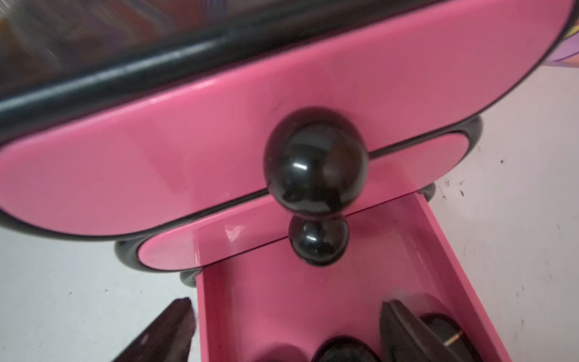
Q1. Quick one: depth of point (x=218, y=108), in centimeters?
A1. Depth: 6 centimeters.

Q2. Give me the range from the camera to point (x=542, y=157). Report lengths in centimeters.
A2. Somewhere near 23 centimeters.

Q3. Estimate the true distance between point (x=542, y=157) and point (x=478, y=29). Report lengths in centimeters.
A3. roughly 25 centimeters

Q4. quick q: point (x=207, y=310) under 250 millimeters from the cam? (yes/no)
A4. Yes

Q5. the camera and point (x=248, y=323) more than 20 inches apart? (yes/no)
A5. No

